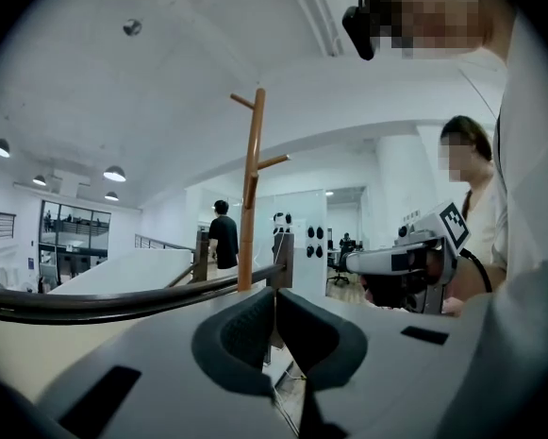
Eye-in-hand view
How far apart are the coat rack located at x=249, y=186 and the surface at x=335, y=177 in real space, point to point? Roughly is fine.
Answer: approx. 314 cm
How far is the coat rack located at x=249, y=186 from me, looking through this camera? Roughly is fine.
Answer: approx. 29 cm
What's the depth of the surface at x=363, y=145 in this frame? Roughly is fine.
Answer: approx. 259 cm
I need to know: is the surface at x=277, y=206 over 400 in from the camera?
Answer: no
